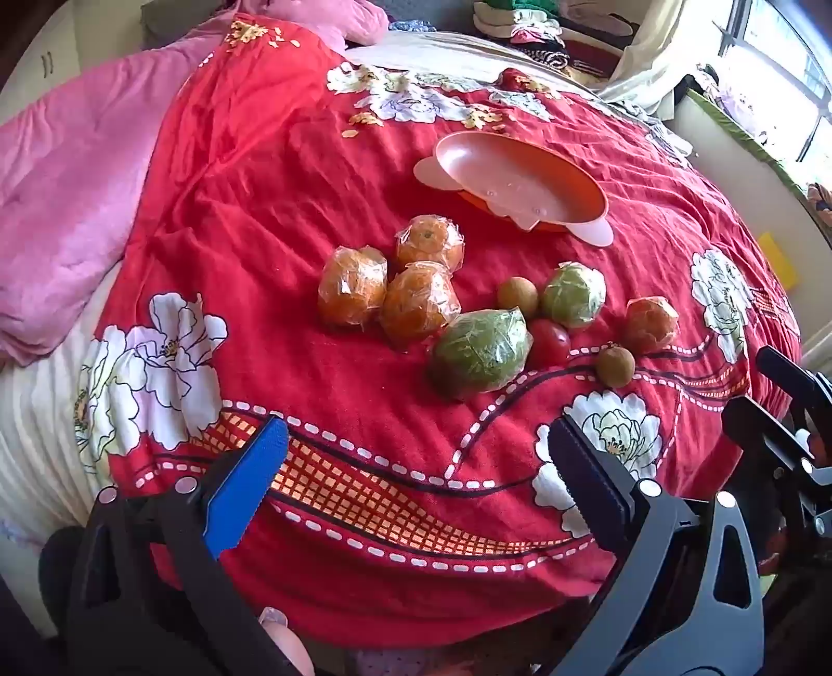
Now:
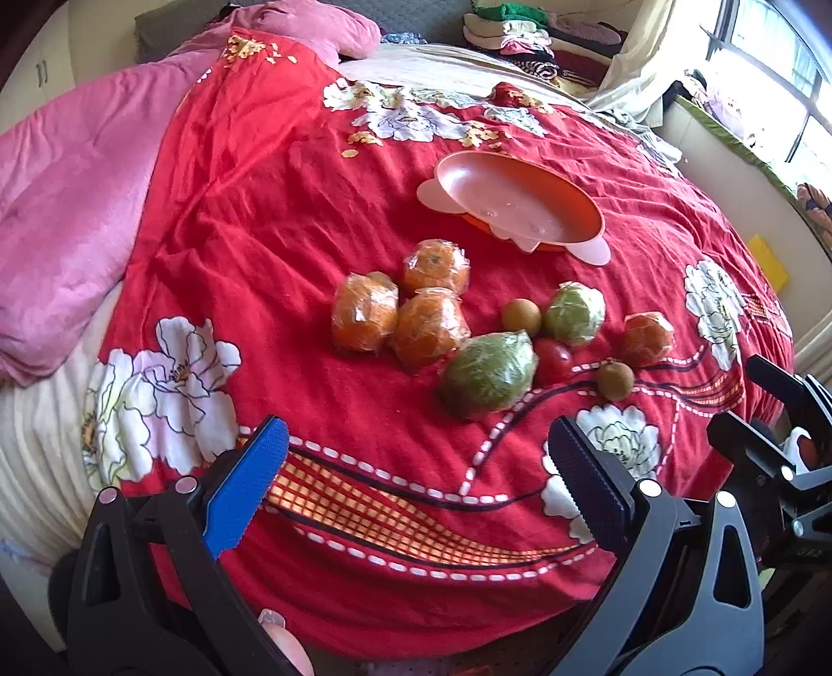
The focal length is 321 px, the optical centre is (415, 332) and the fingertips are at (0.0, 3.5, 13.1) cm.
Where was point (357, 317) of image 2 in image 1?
[343, 289]
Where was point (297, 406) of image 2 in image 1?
[279, 381]
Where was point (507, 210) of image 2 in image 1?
[508, 190]
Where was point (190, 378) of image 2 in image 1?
[179, 353]
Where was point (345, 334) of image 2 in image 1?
[331, 307]
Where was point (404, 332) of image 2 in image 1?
[391, 306]
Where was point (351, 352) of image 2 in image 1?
[338, 327]
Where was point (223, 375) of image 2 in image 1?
[210, 349]
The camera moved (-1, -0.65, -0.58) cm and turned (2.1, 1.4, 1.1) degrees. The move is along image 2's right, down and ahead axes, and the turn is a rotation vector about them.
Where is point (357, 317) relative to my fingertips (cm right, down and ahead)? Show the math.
Same point in image 1: (343, 289)
Lens distortion: small
Corrected for the turn = (343, 289) rotated by (-2.1, -1.4, -1.1) degrees = (334, 302)
Shift in x = 334 - 357 = -23 px
Pixels from centre = 334 - 415 = -81 px
Depth = (focal length * move right - pixels from centre * move ahead) / shift = (321 * (-1) - (-81) * (-0.58)) / (-23) = (-321 - 46.98) / (-23) = -367.98 / (-23) = 16.0 cm
Right of the camera = (x - centre x) * depth / focal length = (357 - 415) * 16.0 / 321 = -2.9 cm
Down from the camera = (y - centre y) * depth / focal length = (317 - 332) * 16.0 / 321 = -0.7 cm
From the fingertips = (right, down, depth) - fingertips = (-2.9, -0.7, 16.0) - (0.0, 3.5, 13.1) = (-2.9, -4.2, 2.9) cm
Between the fingers? no
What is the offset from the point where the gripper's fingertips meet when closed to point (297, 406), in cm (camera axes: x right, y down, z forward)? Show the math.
Same point in image 1: (279, 381)
Lens distortion: small
Corrected for the turn = (279, 381) rotated by (-2.1, -1.4, -1.1) degrees = (270, 396)
Shift in x = 270 - 297 = -27 px
Pixels from centre = 270 - 415 = -145 px
Depth = (focal length * move right - pixels from centre * move ahead) / shift = (321 * (-1) - (-145) * (-0.58)) / (-27) = (-321 - 84.1) / (-27) = -405.1 / (-27) = 15.0 cm
Right of the camera: about -5.9 cm
Down from the camera: about 3.7 cm
From the fingertips = (right, down, depth) - fingertips = (-5.9, 3.7, 15.0) - (0.0, 3.5, 13.1) = (-5.9, 0.2, 1.9) cm
Between the fingers? no
